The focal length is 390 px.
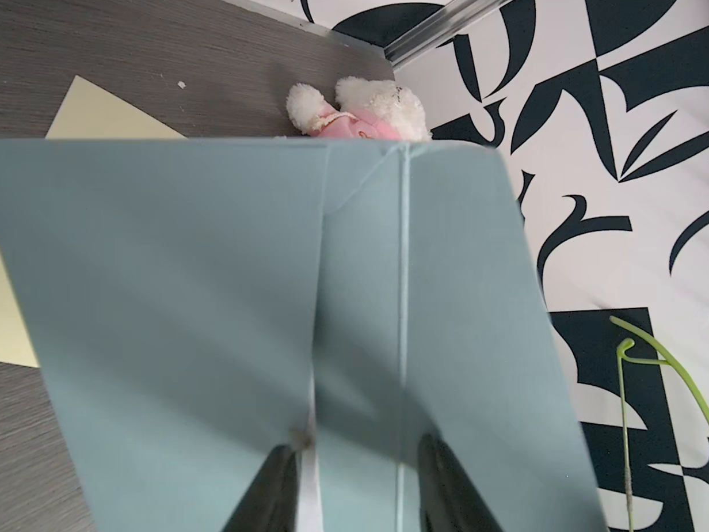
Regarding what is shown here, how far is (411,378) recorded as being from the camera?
0.091 m

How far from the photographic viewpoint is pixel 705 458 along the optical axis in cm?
52.1

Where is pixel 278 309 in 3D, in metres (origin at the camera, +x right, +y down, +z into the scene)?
(-0.018, 0.009, 0.092)

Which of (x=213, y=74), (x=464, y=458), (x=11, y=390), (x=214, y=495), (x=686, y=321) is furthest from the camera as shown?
(x=686, y=321)

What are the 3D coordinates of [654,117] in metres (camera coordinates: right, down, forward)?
(0.393, -0.183, 0.497)

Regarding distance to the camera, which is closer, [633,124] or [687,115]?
[687,115]

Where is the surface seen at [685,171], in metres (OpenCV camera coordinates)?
(0.421, -0.113, 0.485)

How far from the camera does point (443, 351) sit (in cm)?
8.8

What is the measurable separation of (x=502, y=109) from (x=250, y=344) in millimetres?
645

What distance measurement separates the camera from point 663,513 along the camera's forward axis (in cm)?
56.5

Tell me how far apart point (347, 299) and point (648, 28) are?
626mm

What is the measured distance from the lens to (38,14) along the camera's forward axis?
1.017 ft

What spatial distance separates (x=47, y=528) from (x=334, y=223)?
34.6 centimetres

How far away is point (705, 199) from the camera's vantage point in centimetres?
47.8

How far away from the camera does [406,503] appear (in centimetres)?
10.3

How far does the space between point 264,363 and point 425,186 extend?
5.8cm

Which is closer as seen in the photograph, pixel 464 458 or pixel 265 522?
pixel 265 522

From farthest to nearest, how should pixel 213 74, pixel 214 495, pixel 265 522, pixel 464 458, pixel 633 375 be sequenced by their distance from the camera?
1. pixel 633 375
2. pixel 213 74
3. pixel 214 495
4. pixel 464 458
5. pixel 265 522

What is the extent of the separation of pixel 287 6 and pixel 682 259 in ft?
2.026

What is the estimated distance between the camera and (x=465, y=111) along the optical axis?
2.177 ft

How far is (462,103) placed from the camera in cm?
66.5

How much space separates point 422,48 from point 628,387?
608mm
